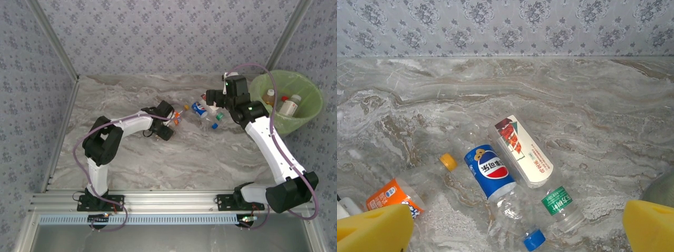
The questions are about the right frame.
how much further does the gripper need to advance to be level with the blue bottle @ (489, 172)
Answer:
~19.9 cm.
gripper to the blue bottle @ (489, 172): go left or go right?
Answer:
Left.
